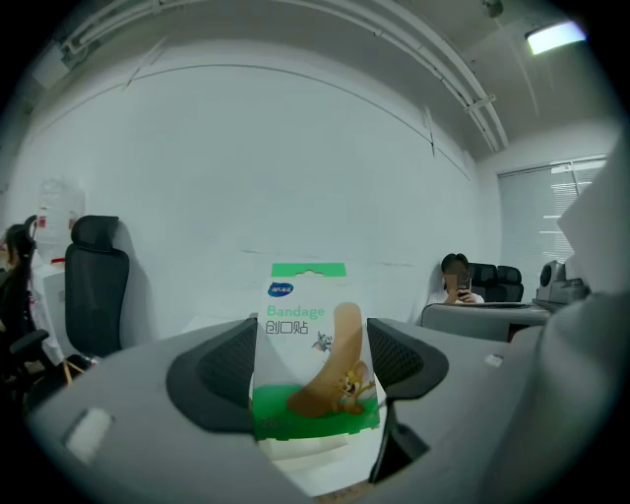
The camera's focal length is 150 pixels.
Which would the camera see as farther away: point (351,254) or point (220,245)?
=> point (351,254)
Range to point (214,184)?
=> 21 inches
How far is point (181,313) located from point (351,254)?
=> 34 inches
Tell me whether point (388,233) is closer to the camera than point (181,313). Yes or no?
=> no
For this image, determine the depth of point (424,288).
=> 39 inches
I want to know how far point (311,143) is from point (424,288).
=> 49 inches
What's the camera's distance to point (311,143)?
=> 26 inches
